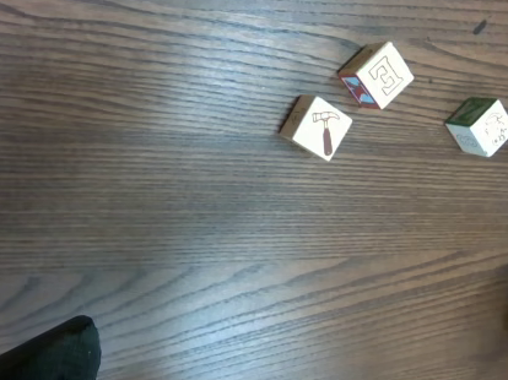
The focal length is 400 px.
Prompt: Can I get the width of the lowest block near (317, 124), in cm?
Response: 3.6 centimetres.

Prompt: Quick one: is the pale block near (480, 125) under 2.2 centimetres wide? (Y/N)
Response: N.

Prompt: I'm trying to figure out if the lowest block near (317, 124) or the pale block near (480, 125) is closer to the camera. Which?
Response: The lowest block.

